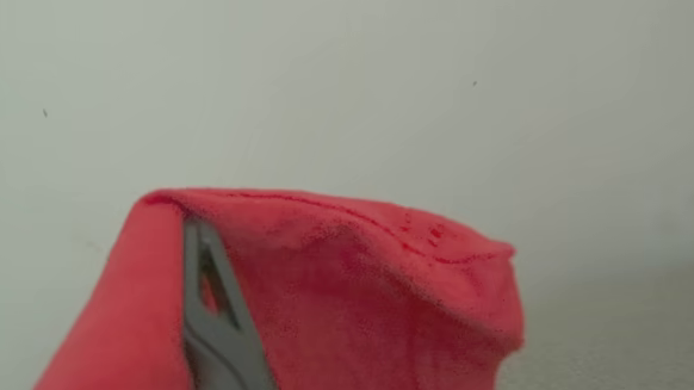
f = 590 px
Which of pixel (689, 357) and pixel (295, 124) is the camera farther from?
pixel (295, 124)
Depth reading at pixel (656, 179)?
roughly 95.0 centimeters
From where this photo was taken, how far away is pixel (251, 116)?
roughly 68.6 centimeters
What's the camera's distance to pixel (194, 78)?
roughly 64.9 centimeters
what is distance between pixel (656, 179) and pixel (689, 357)
roughly 51.4 centimeters
